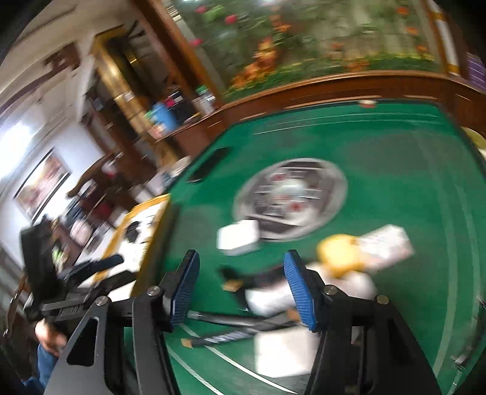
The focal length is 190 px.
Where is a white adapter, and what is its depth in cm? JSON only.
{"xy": [238, 237], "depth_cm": 25.0}
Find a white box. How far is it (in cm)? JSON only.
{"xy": [285, 352], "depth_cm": 12.3}
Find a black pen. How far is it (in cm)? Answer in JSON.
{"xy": [230, 318], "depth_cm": 18.2}
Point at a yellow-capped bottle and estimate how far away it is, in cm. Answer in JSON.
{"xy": [340, 252], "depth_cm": 15.8}
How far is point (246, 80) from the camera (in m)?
1.206
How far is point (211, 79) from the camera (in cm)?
129.6
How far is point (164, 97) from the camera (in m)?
1.910
